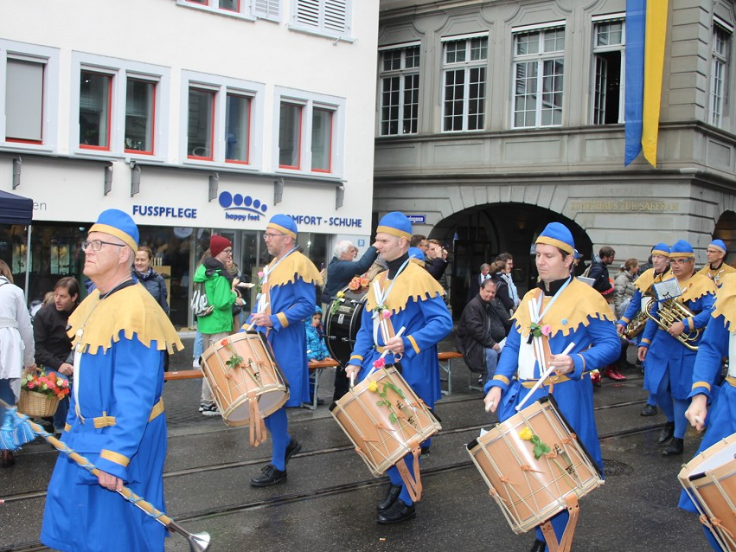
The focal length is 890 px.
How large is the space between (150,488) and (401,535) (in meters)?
2.48

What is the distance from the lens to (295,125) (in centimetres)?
2064

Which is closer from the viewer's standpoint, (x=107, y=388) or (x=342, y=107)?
(x=107, y=388)

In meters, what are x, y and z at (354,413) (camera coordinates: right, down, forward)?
(-0.09, 0.92, 5.93)

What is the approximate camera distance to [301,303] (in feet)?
23.9

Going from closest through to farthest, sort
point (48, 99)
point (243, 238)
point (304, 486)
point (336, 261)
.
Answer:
1. point (304, 486)
2. point (336, 261)
3. point (48, 99)
4. point (243, 238)

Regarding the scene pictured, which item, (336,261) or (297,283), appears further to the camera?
(336,261)

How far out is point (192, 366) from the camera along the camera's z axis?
14346 mm

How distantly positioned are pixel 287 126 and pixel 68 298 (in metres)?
12.9

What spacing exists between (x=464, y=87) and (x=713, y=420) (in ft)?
62.9

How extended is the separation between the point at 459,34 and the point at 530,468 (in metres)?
19.9

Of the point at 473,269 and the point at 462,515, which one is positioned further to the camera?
the point at 473,269

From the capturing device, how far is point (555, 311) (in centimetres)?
540

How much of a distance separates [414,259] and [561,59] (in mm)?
16085

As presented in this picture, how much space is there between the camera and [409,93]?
2426cm

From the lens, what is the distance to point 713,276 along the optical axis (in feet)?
37.8

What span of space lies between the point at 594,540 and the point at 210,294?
236 inches

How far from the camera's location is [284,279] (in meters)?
7.24

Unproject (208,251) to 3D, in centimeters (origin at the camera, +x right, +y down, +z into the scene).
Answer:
(-195, -30, 1081)

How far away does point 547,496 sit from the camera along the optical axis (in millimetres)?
4704

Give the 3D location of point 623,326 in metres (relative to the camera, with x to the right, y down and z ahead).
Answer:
(3.14, 0.62, 11.00)

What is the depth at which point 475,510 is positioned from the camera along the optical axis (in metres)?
6.72

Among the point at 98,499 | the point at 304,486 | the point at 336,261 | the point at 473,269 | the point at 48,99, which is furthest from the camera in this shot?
the point at 473,269
